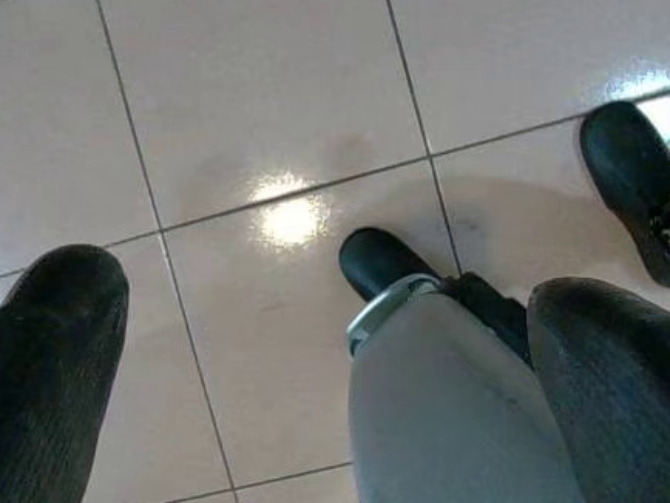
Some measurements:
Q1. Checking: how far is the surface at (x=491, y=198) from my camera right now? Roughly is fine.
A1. 641 mm.

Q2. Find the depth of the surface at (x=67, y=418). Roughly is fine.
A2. 71 mm.

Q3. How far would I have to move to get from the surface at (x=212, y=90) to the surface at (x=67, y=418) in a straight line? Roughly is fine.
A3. 597 mm.

